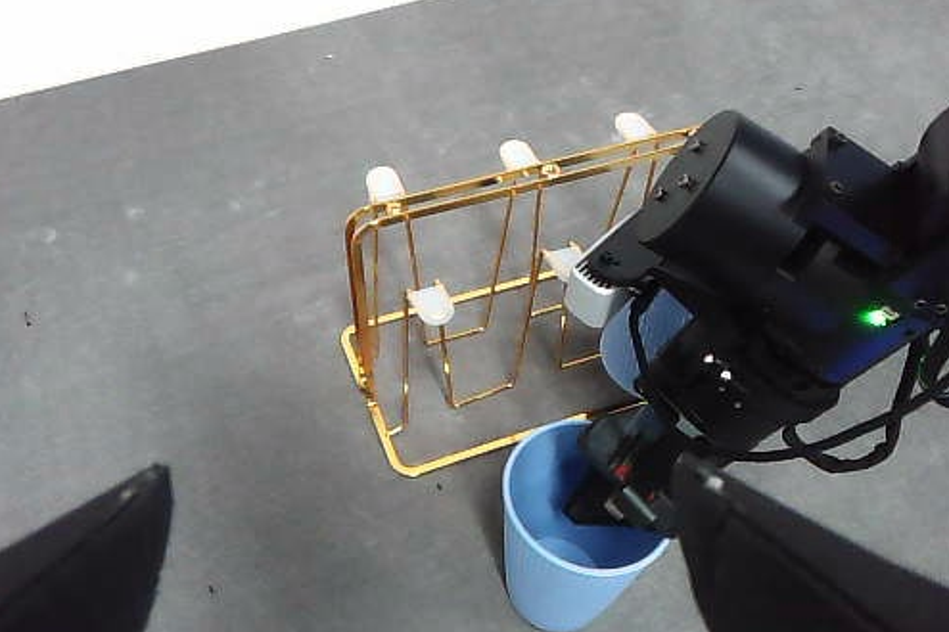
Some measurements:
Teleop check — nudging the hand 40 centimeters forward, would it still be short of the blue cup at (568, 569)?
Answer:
no
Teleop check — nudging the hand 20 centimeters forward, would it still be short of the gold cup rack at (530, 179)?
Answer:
yes
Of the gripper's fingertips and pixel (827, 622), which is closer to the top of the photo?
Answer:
the gripper's fingertips
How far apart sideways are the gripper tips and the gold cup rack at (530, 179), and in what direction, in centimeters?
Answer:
right: 5.9 centimeters
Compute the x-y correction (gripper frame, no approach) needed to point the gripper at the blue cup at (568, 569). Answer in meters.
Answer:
right: 0.067 meters, down: 0.178 meters
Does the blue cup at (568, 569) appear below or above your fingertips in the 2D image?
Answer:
below
